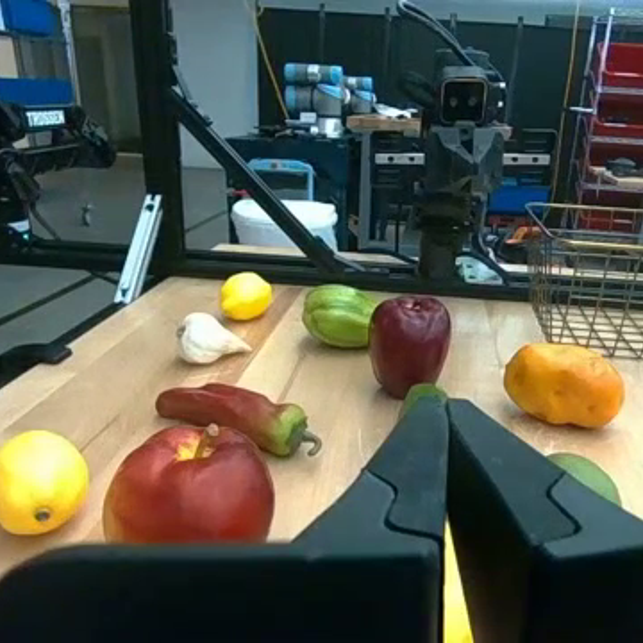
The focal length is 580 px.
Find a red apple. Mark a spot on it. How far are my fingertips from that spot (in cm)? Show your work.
Where the fingertips would meet: at (451, 424), depth ≈ 10.9 cm
Red apple: at (193, 488), depth ≈ 25.0 cm
Ahead = object depth - fingertip depth = 25.0 - 10.9 = 14.1 cm
Right of the fingertips ≈ -9.7 cm
Down from the fingertips ≈ 5.2 cm
Total distance = sqrt(ahead^2 + right^2 + down^2) = sqrt(14.1^2 + (-9.7)^2 + 5.2^2) = 17.9 cm
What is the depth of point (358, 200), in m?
2.795
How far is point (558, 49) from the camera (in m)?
4.006
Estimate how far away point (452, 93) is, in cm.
56.8
